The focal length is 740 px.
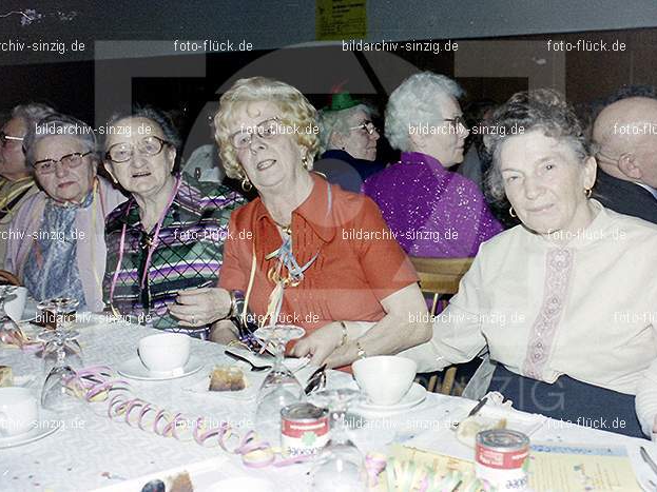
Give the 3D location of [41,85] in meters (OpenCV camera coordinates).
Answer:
(-2.05, -1.15, 5.29)

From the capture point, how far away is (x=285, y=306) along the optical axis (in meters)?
2.42

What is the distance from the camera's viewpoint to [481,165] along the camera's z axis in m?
3.86

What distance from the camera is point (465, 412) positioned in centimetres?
153

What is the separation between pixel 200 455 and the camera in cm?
138

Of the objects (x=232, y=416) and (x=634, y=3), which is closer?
(x=232, y=416)

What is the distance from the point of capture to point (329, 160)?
12.1 ft

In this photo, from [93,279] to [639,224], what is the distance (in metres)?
2.13

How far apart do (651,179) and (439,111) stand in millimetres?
937

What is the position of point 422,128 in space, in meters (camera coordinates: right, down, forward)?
(0.42, -0.53, 3.30)

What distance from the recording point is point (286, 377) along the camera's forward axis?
1476mm

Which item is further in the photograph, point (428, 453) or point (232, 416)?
point (232, 416)

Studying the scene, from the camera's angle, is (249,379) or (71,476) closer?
(71,476)

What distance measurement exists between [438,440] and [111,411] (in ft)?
2.33

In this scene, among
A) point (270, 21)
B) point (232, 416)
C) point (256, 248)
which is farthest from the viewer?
point (270, 21)

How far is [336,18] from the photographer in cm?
448

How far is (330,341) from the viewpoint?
7.00 feet

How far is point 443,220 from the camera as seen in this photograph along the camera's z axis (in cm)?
311

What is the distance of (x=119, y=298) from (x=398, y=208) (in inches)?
48.4

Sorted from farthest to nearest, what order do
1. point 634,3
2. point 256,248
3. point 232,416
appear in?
point 634,3, point 256,248, point 232,416

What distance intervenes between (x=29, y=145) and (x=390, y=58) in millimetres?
2078

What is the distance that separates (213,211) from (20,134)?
1.63 meters

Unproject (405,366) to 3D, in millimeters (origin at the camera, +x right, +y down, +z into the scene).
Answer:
(163, 254, 1562)
